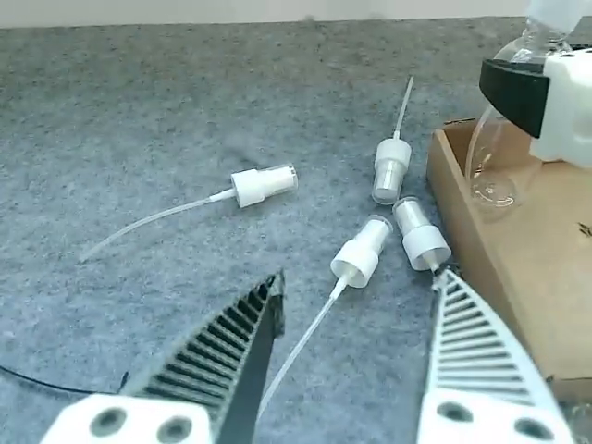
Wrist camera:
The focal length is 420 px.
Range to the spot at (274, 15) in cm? 40.6
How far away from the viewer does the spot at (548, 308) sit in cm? 22.4
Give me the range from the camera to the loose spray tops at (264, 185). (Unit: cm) 26.9
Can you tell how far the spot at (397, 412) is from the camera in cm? 20.0
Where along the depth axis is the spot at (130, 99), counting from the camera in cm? 35.3
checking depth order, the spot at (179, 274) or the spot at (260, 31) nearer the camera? spot at (179, 274)
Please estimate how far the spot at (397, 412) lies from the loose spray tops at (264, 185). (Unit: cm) 15.0
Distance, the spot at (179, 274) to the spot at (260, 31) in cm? 26.3
